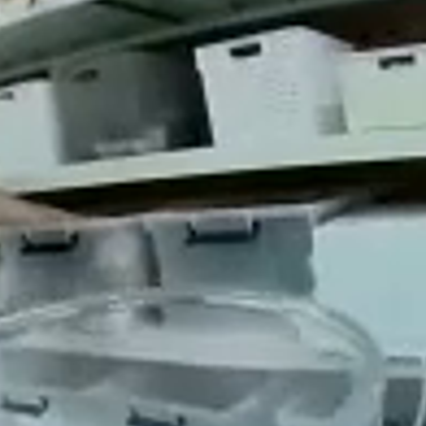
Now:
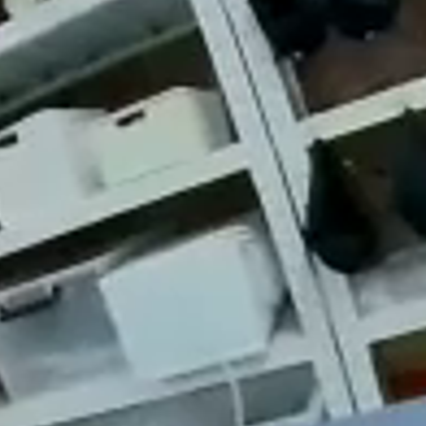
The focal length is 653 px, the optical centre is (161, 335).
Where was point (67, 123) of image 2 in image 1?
[320, 49]
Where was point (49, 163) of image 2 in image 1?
[289, 87]
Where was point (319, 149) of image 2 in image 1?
out of view
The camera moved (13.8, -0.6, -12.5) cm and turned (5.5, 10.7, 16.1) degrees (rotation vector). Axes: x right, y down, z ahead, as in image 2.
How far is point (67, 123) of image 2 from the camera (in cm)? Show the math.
In image 1: (320, 49)
Lens distortion: too large to triangulate
Depth ~ 145.7 cm
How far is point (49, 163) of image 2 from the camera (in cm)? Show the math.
In image 1: (289, 87)
Lens distortion: too large to triangulate
Depth ~ 142.3 cm
